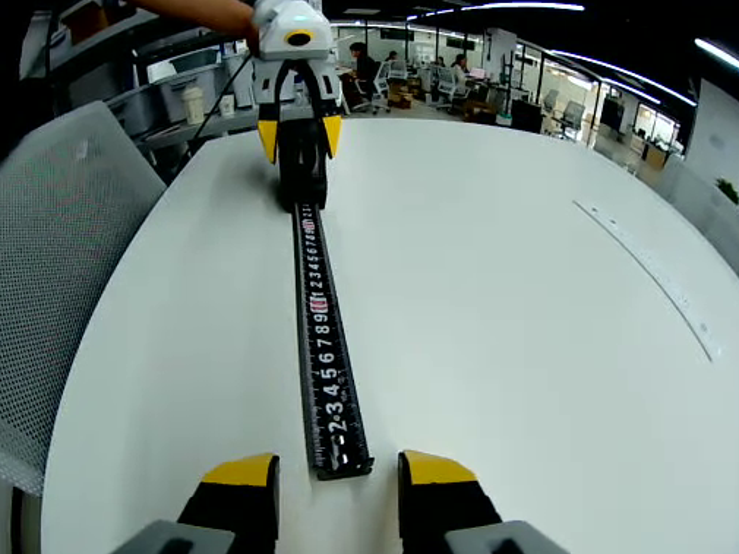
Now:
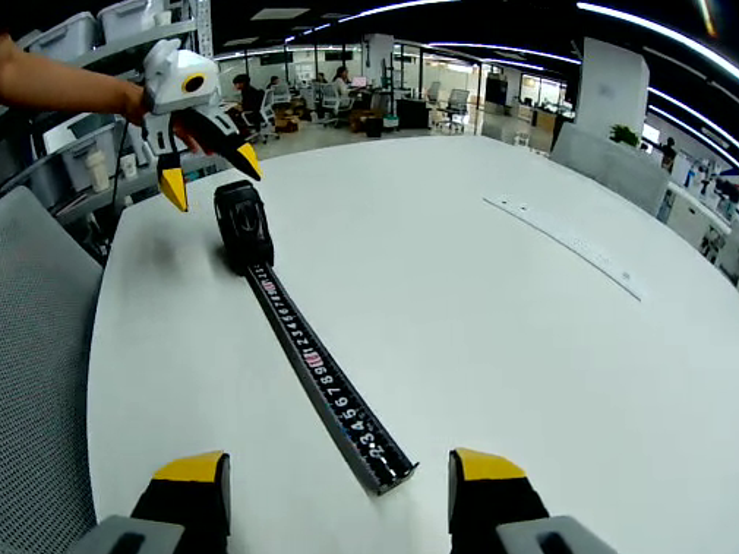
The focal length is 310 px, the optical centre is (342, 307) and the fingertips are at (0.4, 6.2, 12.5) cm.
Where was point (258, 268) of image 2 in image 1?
[306, 207]
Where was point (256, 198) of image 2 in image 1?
[322, 136]
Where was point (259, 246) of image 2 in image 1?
[314, 185]
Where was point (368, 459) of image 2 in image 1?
[322, 431]
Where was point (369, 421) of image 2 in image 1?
[346, 389]
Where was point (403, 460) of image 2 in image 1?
[362, 448]
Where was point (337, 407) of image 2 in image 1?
[318, 362]
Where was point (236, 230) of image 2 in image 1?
[291, 162]
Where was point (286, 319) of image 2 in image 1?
[310, 259]
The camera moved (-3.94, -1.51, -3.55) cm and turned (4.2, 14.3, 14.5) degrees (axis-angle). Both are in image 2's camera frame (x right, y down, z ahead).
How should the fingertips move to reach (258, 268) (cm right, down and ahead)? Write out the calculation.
Match in image 1: (306, 207)
Lens distortion: small
With the camera's turn undone = (306, 207) rotated by (-4.2, -14.3, -14.5) degrees = (203, 248)
Disparity in x = 203 − 258 = -55 px
Pixels from centre = 203 − 342 = -139 px
Depth = (focal length × move right − pixels from centre × move ahead) / disparity = (310 × (-3.94) − (-139) × (-3.55)) / (-55) = (-1221.4 − 493.45) / (-55) = -1714.85 / (-55) = 31.2 cm
Right of the camera ≈ -8.7 cm
Down from the camera ≈ -4.1 cm
From the fingertips = (right, down, depth) − fingertips = (-8.7, -4.1, 31.2) − (0.4, 6.2, 12.5) = (-9.1, -10.3, 18.7) cm
Would the fingertips close on that exact spot? no
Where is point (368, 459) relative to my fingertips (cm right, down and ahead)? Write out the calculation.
Match in image 1: (322, 431)
Lens distortion: small
With the camera's turn undone = (322, 431) rotated by (-4.2, -14.3, -14.5) degrees = (278, 474)
Disparity in x = 278 − 368 = -90 px
Pixels from centre = 278 − 342 = -64 px
Depth = (focal length × move right − pixels from centre × move ahead) / disparity = (310 × (-3.94) − (-64) × (-3.55)) / (-90) = (-1221.4 − 227.2) / (-90) = -1448.6 / (-90) = 16.1 cm
Right of the camera ≈ 1.5 cm
Down from the camera ≈ 8.7 cm
From the fingertips = (right, down, depth) − fingertips = (1.5, 8.7, 16.1) − (0.4, 6.2, 12.5) = (1.1, 2.5, 3.6) cm
Would the fingertips close on that exact spot? no
